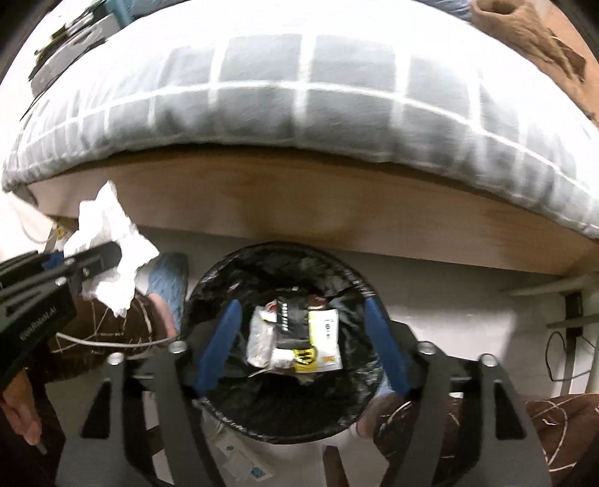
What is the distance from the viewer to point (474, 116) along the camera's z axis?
0.300 ft

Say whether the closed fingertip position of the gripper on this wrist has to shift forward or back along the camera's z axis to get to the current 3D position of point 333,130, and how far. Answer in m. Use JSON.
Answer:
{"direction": "back", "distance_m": 0.018}

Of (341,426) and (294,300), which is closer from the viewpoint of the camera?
(341,426)

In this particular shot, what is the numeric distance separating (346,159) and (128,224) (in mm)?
162

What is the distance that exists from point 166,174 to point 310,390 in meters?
0.398

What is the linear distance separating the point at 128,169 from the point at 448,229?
0.346m

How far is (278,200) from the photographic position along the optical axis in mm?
217

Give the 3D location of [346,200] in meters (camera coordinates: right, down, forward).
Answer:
(0.038, -0.039, 0.202)

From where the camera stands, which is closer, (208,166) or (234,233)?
(208,166)

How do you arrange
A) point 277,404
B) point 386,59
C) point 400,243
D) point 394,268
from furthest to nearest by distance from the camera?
point 394,268 > point 277,404 > point 400,243 > point 386,59

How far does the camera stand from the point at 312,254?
0.306 m

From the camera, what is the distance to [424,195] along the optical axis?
173 mm

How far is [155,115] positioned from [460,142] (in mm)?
186

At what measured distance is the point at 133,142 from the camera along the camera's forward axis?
12.2 centimetres

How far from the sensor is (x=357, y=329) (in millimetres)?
306

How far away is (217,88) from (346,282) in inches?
10.52

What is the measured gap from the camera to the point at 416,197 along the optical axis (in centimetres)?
17.7

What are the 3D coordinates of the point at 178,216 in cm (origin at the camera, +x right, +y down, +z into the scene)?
(-17.1, -3.8, 27.7)

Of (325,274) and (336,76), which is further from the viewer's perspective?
(325,274)

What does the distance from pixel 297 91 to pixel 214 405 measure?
34.3 cm

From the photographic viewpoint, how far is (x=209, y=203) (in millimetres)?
238

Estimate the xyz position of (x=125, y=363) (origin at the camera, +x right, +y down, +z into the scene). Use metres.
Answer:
(-0.070, 0.047, 0.061)

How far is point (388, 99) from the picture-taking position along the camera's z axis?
9.4 centimetres

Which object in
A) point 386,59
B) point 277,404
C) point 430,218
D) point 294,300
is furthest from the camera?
point 294,300

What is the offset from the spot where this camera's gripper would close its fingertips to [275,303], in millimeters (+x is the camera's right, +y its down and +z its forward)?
(-56, 73, 290)

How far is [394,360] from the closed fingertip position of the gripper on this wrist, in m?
0.061

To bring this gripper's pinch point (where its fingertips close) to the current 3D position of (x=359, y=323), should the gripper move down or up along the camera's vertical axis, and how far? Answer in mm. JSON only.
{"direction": "down", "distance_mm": 71}
